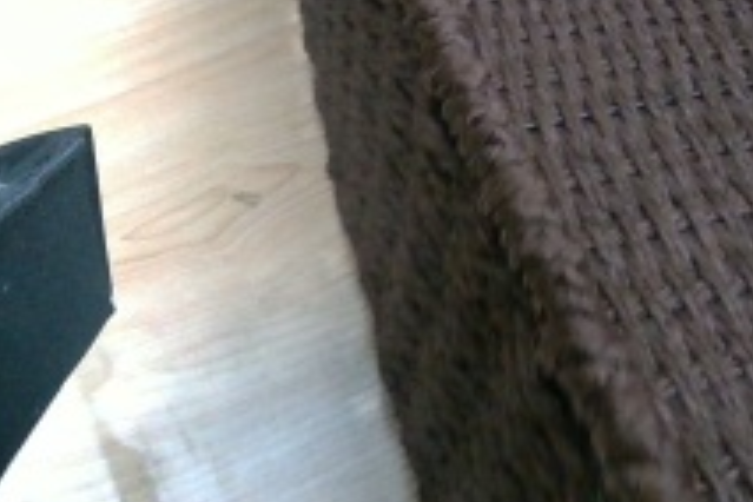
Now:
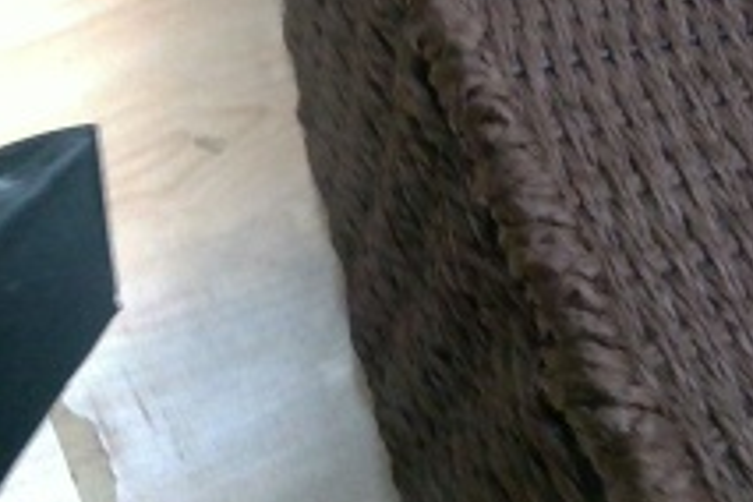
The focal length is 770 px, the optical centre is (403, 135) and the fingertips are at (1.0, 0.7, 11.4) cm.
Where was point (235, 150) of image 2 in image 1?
[269, 203]
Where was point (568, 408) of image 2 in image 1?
[558, 371]
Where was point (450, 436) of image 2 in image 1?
[470, 442]
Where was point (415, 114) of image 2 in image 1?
[431, 148]
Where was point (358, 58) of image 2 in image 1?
[382, 108]
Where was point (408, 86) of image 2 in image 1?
[424, 124]
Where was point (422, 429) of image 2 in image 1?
[445, 441]
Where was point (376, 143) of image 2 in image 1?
[399, 182]
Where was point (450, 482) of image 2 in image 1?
[471, 486]
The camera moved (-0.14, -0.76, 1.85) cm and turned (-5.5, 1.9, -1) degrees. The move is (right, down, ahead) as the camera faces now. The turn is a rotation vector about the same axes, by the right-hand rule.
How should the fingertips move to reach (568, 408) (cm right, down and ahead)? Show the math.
Same point in image 1: (558, 371)
Lens distortion: small
Corrected for the turn = (558, 371) rotated by (5.5, -1.9, 1) degrees = (525, 293)
Parallax in y = 293 - 408 = -115 px
Pixels from centre = 293 - 135 = 158 px
Depth = (focal length · move down - pixels from centre · move ahead) / parallax = (770 · (-0.76) - 158 · 1.85) / (-115) = (-585.2 - 292.3) / (-115) = -877.5 / (-115) = 7.6 cm
Right of the camera = (x - centre x) · depth / focal length = (568 - 403) · 7.6 / 770 = 1.6 cm
Down from the camera = (y - centre y) · depth / focal length = (408 - 135) · 7.6 / 770 = 2.7 cm
From the fingertips = (right, down, depth) - fingertips = (1.6, 2.7, 7.6) - (1.0, 0.7, 11.4) = (0.6, 2.0, -3.8) cm
Between the fingers? maybe
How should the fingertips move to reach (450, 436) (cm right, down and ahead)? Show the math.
Same point in image 1: (470, 442)
Lens distortion: small
Corrected for the turn = (470, 442) rotated by (5.5, -1.9, 1) degrees = (438, 360)
Parallax in y = 360 - 436 = -76 px
Pixels from centre = 360 - 135 = 225 px
Depth = (focal length · move down - pixels from centre · move ahead) / parallax = (770 · (-0.76) - 225 · 1.85) / (-76) = (-585.2 - 416.25) / (-76) = -1001.45 / (-76) = 13.2 cm
Right of the camera = (x - centre x) · depth / focal length = (450 - 403) · 13.2 / 770 = 0.8 cm
Down from the camera = (y - centre y) · depth / focal length = (436 - 135) · 13.2 / 770 = 5.2 cm
From the fingertips = (right, down, depth) - fingertips = (0.8, 5.2, 13.2) - (1.0, 0.7, 11.4) = (-0.2, 4.5, 1.8) cm
Between the fingers? no
